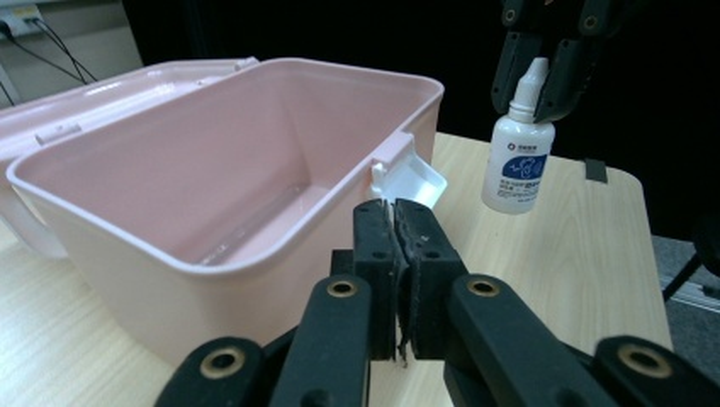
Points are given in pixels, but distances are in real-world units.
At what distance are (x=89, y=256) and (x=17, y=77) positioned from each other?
5.101 feet

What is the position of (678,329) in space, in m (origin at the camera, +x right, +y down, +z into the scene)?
(0.829, 0.329, 0.951)

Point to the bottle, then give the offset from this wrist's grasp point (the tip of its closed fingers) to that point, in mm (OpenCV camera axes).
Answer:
[517, 161], offset (75, -30, 85)

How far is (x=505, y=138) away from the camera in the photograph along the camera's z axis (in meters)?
0.20

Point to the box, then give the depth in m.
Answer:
[211,270], 0.117 m

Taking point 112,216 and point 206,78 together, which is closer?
point 112,216

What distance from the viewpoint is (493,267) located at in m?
0.29

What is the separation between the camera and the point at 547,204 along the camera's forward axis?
358 mm

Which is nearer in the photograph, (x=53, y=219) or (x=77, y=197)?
(x=53, y=219)

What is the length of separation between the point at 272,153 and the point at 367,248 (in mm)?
285

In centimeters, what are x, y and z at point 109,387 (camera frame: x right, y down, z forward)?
(-14.8, 10.9, 21.6)

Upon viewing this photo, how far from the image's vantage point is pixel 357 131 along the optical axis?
32.2 centimetres

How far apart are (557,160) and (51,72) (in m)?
1.65

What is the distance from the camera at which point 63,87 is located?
1.34 meters

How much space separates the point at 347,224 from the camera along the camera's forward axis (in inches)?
6.82

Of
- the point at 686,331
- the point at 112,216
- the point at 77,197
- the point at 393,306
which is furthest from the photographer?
the point at 686,331

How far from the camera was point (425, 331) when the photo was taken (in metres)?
0.08

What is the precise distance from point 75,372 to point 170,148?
151mm

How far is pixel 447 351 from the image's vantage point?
7.7 centimetres
